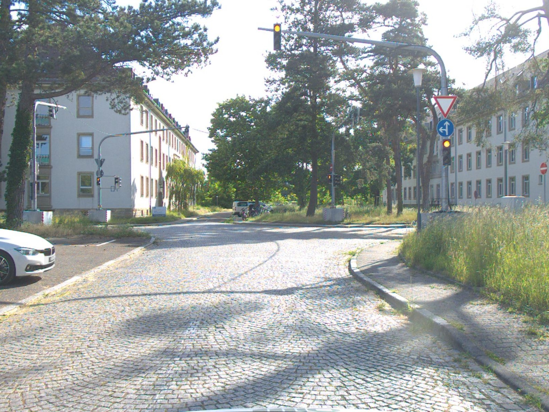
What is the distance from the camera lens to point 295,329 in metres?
6.88

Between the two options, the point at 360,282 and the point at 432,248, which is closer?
the point at 360,282

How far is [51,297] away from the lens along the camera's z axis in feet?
32.8

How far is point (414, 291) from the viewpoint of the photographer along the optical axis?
9.36 meters

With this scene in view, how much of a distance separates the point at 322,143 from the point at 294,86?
6.28 meters

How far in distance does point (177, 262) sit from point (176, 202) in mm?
56045

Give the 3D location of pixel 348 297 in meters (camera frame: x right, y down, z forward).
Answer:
(1.25, 1.47, 9.35)

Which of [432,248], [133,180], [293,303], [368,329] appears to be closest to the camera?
[368,329]

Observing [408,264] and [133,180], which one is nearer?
[408,264]

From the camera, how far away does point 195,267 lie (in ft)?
44.2

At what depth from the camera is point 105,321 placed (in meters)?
7.36

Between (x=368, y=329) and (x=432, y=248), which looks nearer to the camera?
(x=368, y=329)

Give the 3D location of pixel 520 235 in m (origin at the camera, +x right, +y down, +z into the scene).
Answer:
(4.09, 0.46, 9.27)

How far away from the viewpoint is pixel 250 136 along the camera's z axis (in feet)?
189

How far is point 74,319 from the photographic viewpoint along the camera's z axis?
7516 millimetres

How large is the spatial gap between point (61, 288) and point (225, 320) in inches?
196

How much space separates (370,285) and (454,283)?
149 centimetres

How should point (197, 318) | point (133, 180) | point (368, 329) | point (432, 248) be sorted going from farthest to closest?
point (133, 180) > point (432, 248) > point (197, 318) > point (368, 329)

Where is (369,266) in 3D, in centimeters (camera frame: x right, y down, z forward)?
(227, 137, 1328)

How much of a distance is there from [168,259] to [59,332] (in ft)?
30.4

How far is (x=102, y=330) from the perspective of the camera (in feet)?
22.9

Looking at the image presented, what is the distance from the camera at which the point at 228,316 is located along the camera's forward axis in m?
7.69

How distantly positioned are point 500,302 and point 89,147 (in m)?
48.3
